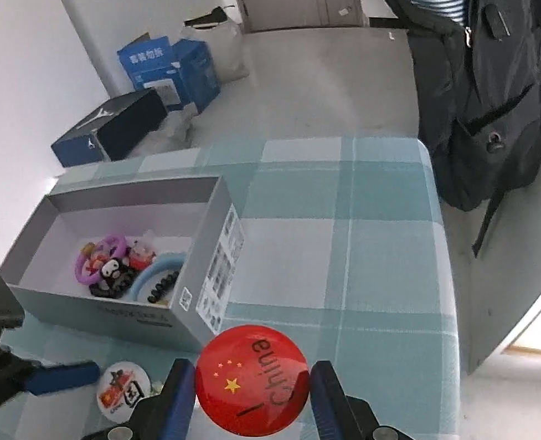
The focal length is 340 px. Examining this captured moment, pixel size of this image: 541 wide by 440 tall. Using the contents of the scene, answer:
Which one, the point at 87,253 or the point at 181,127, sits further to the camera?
the point at 181,127

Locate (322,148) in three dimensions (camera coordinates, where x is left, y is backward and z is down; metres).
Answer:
(-0.049, -0.314, -0.068)

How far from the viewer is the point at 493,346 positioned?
42.7 cm

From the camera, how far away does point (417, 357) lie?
168 mm

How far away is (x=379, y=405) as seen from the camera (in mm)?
154

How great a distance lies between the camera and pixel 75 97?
3.526ft

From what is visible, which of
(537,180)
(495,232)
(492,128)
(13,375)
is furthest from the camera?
(495,232)

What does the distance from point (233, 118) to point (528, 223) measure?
111.8 centimetres

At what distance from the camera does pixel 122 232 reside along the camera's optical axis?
0.28 m

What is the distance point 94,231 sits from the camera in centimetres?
28.6

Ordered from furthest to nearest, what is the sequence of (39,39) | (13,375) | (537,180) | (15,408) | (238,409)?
(39,39) > (537,180) > (15,408) > (13,375) > (238,409)

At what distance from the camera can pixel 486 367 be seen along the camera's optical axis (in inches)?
18.09

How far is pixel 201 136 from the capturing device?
1250 millimetres

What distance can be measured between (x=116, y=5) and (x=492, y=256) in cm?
161.4

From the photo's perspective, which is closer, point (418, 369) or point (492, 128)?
point (418, 369)

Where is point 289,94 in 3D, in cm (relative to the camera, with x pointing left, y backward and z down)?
(-8.4, -136.8, -53.0)

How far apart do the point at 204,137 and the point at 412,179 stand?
42.29 inches

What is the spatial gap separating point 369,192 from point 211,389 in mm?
204

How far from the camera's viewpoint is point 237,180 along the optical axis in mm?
306

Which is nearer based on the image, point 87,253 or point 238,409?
point 238,409

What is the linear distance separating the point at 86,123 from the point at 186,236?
1.01 meters

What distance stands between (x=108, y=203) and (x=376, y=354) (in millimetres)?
227

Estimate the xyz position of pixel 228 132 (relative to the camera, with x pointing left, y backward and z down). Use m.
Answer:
(0.150, -1.227, -0.325)
